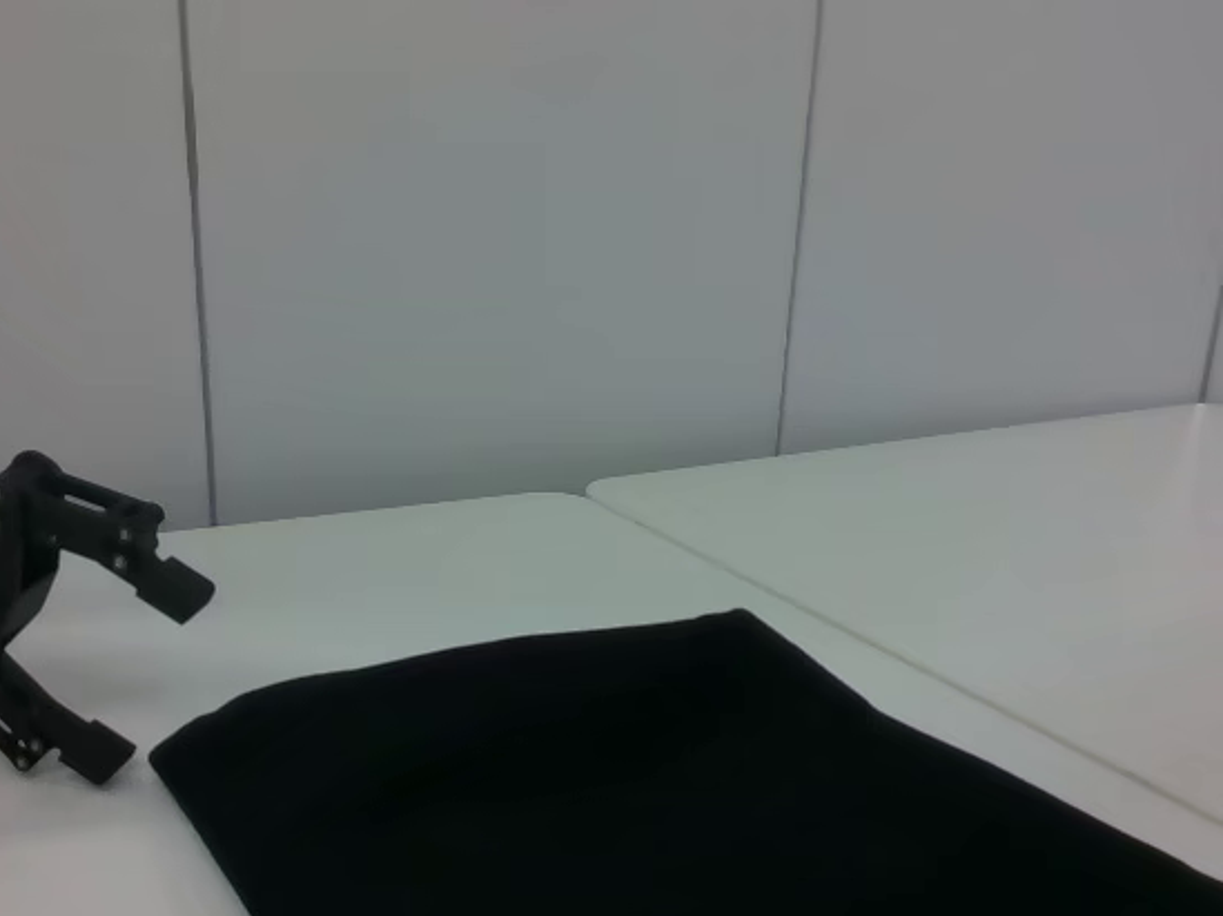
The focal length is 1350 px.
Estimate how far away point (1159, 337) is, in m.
1.061
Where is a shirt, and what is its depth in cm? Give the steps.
Pixel: (689, 848)
Edges: (203, 840), (1135, 840)
Size in the image = 1135 - 203 = 932 px
Physical size ~ 29.8 cm
Distance = focal length * physical size / size in the image = 1350 * 29.8 / 932 = 43.2 cm
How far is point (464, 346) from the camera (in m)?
0.838
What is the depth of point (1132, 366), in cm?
106.1
